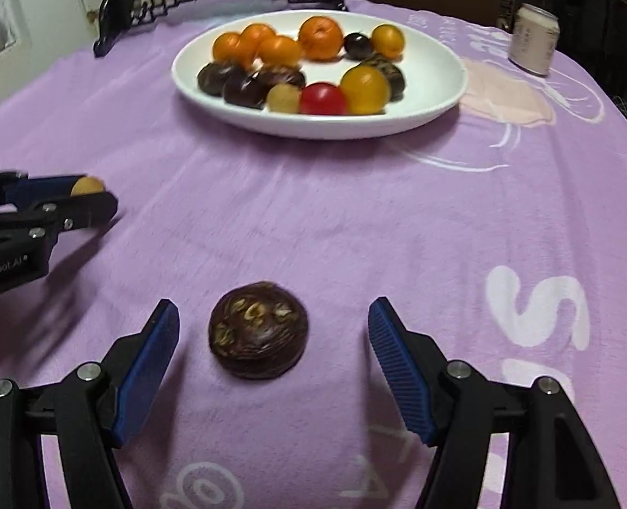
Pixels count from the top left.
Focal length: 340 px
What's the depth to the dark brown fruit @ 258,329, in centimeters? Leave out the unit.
12.1

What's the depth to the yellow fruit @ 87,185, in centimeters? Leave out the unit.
15.5

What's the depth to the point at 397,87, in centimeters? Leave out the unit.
23.1

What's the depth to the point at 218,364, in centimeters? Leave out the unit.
13.2

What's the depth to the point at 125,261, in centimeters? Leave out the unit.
15.9

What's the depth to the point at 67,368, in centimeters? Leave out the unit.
12.2

